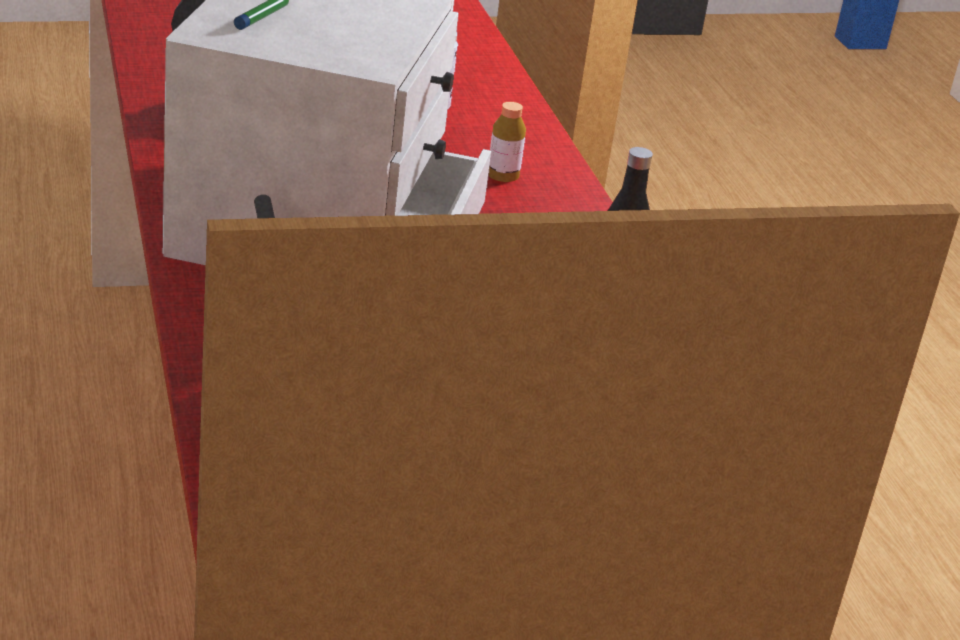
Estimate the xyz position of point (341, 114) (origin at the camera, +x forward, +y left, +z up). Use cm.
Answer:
(201.3, 17.1, 25.3)

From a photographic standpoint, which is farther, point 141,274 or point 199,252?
point 141,274

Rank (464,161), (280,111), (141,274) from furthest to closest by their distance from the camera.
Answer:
(141,274) > (464,161) > (280,111)

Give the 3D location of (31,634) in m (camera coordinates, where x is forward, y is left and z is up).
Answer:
(2.623, 0.721, -0.505)

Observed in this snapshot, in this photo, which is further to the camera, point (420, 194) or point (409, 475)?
point (420, 194)

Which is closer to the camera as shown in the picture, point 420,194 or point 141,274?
point 420,194

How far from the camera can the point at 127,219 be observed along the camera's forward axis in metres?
3.46

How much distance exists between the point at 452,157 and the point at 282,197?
343 mm

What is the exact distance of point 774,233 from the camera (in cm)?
153.6

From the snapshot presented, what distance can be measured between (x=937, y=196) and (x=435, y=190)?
2.41 m

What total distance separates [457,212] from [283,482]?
27.77 inches

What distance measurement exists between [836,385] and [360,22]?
83.8 centimetres

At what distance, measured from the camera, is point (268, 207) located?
202.8 cm

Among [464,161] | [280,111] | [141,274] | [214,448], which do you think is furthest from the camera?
[141,274]

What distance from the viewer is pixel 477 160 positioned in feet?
7.68

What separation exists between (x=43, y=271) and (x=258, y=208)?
1673 millimetres

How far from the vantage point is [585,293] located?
1.52 m

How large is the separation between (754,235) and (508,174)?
3.190 feet

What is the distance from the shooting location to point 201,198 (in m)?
2.12

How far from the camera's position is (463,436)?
157.3 cm

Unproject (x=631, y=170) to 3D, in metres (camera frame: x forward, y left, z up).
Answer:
(2.077, -0.193, 0.190)

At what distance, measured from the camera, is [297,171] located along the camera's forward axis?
2.07 meters

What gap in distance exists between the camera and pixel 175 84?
2.04 m
